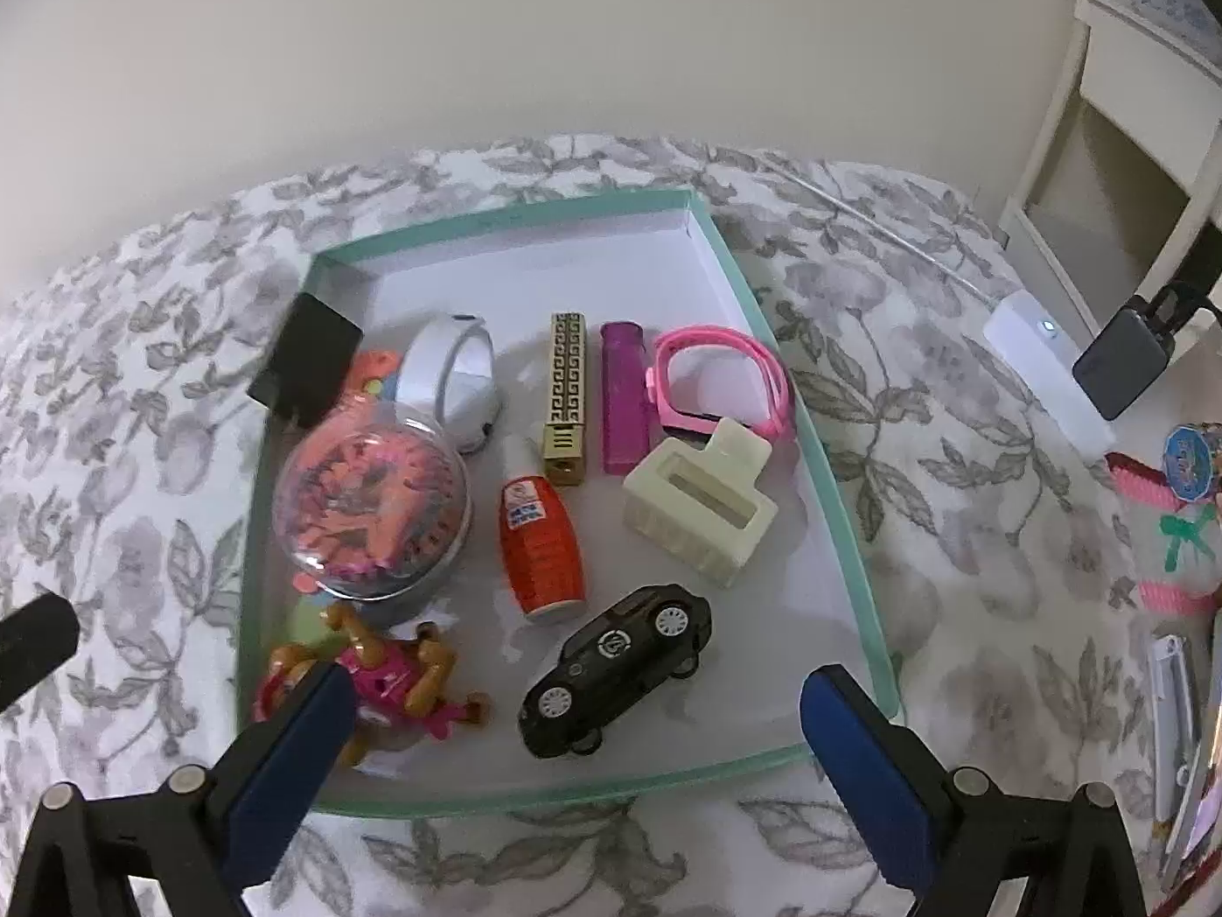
1. Does dragging the shallow teal-rimmed tray at 843,522 leftward take it away from the middle of the image?
no
2. Counting objects from the left edge of the photo, would the black toy car be counted before the black charger?
no
3. Taking the top-left corner as the origin, which would have the minimum y pixel coordinate, the pink watch or the orange glue bottle at 541,549?
the pink watch
4. If someone pokes the left side of the purple lighter at 621,394 from the camera's perspective, does it slide closer or farther with respect to the black charger?
farther
5. Turn the image a quarter turn anticlockwise: which of the pink watch or the black toy car is then nearer the left-hand edge?
the pink watch
6. If this photo were converted to a disparity image with closer points shown lighter, which would be lighter, the black toy car or the pink watch?
the black toy car
